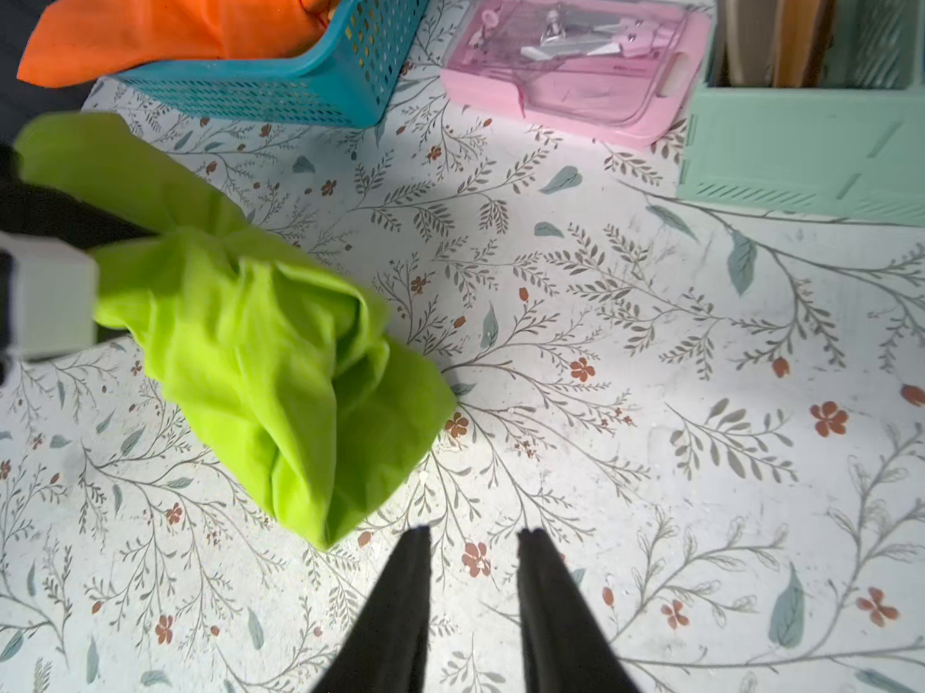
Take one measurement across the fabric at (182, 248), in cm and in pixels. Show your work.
Actual span ≈ 27.8 cm
Endpoints: (63, 114), (396, 487)
Span in the image = √((396 − 63)² + (487 − 114)²) = 500 px
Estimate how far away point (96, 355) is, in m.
0.44
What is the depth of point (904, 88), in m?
0.18
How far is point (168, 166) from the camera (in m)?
0.26
